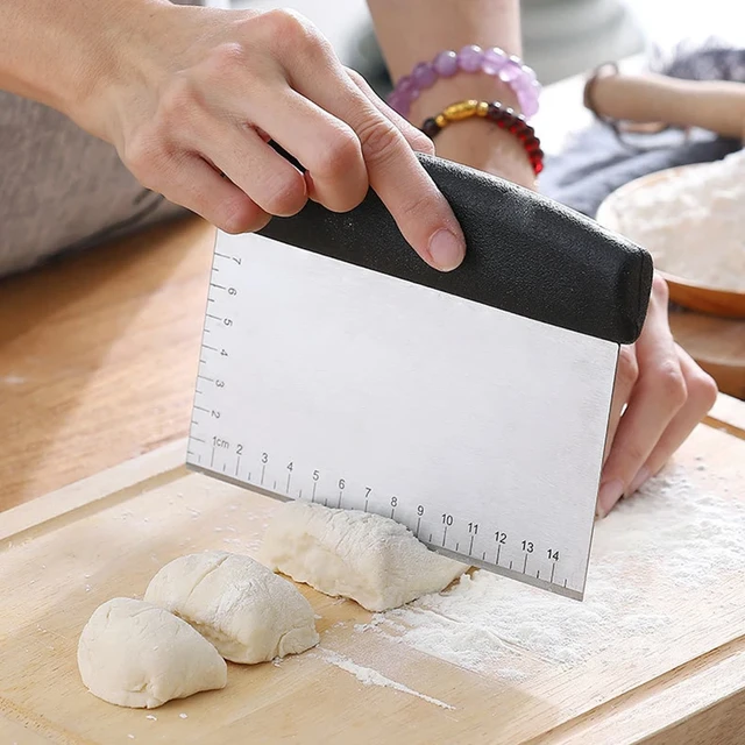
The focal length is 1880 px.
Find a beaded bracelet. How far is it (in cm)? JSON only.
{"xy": [469, 64], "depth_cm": 81.6}
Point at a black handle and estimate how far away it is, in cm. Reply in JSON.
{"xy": [498, 253], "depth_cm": 60.4}
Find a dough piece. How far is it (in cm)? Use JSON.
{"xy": [354, 554], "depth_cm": 63.1}
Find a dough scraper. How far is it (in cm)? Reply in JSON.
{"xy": [425, 373], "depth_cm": 62.9}
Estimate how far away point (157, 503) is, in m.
0.691
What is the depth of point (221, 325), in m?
0.670
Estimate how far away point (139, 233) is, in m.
0.931
